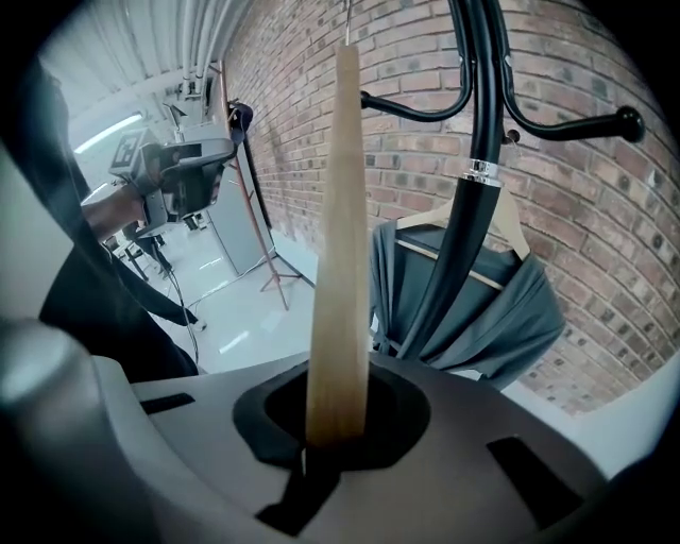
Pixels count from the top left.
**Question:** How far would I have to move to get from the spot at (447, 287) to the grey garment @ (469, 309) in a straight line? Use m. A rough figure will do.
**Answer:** 0.13 m

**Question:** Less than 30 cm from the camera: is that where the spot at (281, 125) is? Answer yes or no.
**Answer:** no

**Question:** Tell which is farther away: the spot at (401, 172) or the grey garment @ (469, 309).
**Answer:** the spot at (401, 172)

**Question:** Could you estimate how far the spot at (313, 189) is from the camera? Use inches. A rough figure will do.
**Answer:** 33 in

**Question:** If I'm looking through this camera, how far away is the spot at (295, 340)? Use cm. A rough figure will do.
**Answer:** 108 cm

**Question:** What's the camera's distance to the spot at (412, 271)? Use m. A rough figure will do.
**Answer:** 0.37 m

